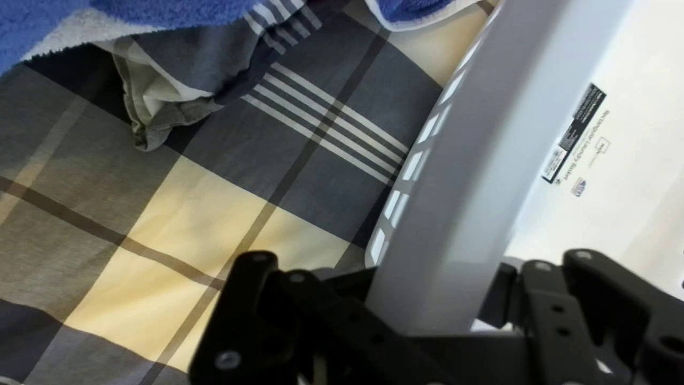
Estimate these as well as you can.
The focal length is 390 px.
is pixel column 379, row 177 nearer to camera compared to pixel column 438, row 326
(Y/N)
Answer:
N
Pixel column 523, row 187 and pixel column 238, row 181: how much farther off is the second one (cm)?
Answer:
20.9 cm
Can you tell how far pixel column 11, row 136 is from the camera (cm)?
Answer:
27.9 cm
